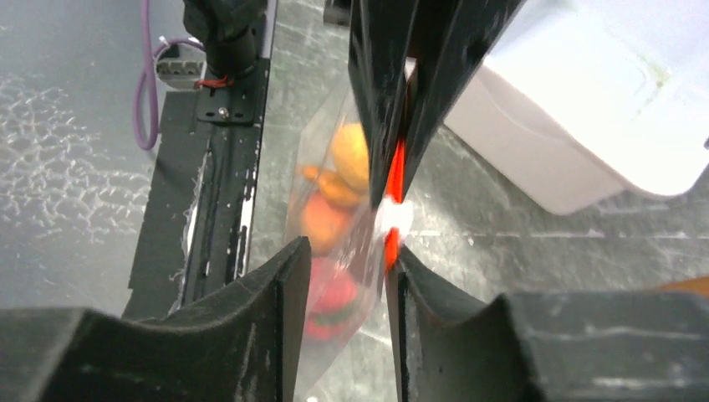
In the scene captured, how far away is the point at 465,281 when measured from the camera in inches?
16.01

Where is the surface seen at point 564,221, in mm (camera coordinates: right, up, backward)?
(254, -28, -450)

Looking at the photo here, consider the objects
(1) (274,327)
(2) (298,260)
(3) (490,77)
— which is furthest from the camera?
(3) (490,77)

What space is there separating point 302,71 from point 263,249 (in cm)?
25.8

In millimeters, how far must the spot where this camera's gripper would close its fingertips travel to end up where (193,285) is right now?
288

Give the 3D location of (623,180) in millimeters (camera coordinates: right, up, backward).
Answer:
(227, 16, -311)

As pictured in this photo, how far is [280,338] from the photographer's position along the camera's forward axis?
93 mm

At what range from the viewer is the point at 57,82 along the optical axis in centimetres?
45.6

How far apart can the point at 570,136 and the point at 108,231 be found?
0.473m

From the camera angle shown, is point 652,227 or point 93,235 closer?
point 93,235

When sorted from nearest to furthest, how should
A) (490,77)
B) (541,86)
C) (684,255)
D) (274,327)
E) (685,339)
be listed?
(685,339), (274,327), (490,77), (684,255), (541,86)

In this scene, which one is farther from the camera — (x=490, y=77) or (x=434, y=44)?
(x=490, y=77)

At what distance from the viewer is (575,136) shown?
0.321m

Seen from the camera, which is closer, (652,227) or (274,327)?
(274,327)

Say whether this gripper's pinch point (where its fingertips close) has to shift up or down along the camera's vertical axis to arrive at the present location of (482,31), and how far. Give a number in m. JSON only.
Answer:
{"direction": "up", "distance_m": 0.074}

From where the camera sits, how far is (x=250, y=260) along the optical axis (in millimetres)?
394

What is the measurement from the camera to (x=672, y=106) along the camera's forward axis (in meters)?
0.530

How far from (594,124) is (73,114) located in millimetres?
693

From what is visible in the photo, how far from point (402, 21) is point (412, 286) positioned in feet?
0.277

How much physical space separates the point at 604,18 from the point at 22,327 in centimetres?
77.6

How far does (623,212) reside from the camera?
464 millimetres

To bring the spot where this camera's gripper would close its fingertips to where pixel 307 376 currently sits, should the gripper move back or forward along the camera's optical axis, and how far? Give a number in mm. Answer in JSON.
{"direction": "forward", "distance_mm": 197}

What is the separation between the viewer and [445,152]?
474mm

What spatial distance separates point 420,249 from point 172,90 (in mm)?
375

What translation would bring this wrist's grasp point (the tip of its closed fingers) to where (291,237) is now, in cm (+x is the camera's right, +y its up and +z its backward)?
(-7.2, -2.4, -25.5)

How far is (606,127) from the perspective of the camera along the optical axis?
20.33 inches

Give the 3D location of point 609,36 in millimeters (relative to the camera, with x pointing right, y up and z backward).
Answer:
(411, 270, -595)
